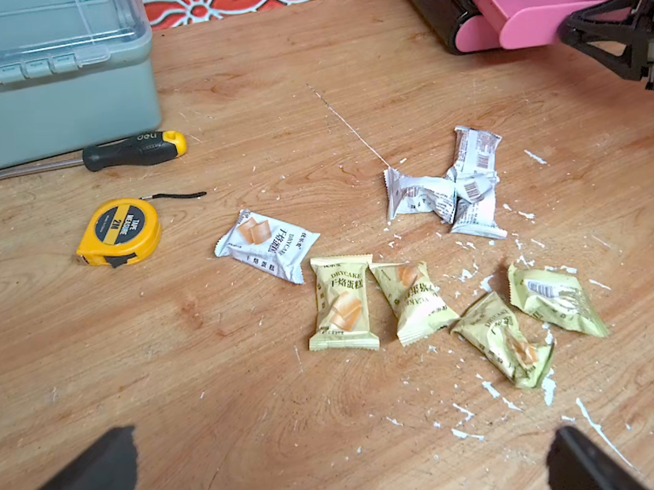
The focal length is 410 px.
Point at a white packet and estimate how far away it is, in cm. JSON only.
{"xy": [263, 242], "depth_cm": 36.4}
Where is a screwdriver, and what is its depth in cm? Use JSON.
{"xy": [156, 147], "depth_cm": 41.9}
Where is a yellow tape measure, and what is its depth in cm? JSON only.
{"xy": [123, 234], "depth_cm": 35.5}
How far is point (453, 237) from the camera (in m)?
0.398
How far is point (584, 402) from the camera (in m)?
0.311
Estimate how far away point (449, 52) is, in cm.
58.9
